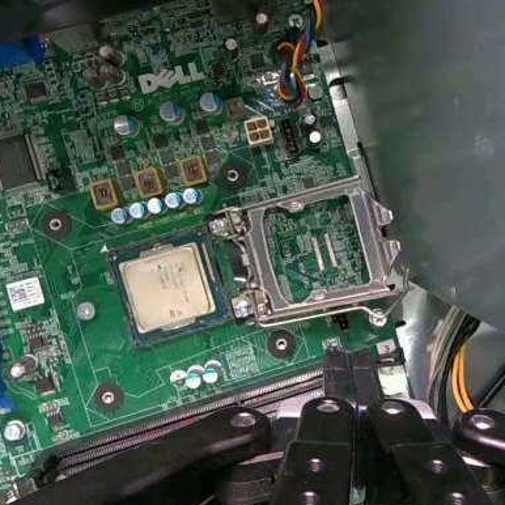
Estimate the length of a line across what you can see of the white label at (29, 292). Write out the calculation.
Actual span ≈ 1.3 cm
Edges: (10, 298), (41, 289)
Span in the image = √((41 - 10)² + (298 - 289)²) = 32 px
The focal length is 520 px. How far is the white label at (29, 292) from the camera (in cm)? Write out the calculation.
Depth = focal length × actual span / span in the image = 520 × 1.3 / 32 = 21.1 cm
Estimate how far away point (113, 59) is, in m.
0.209
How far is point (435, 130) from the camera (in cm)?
13.8
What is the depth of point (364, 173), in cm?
23.3
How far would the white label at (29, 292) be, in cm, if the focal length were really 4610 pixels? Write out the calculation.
Depth = focal length × actual span / span in the image = 4610 × 1.3 / 32 = 187.3 cm
